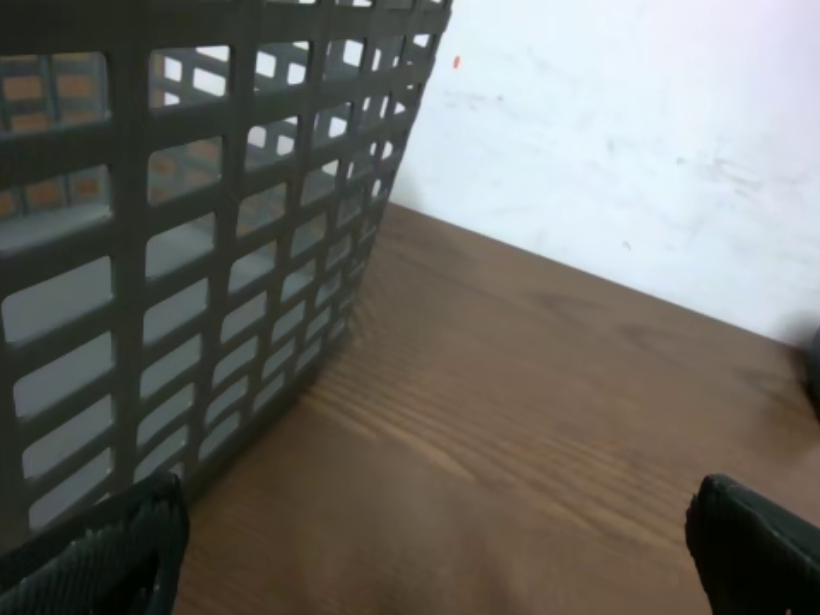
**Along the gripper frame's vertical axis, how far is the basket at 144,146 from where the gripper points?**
Up by 5.1cm.

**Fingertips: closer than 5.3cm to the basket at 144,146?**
No.

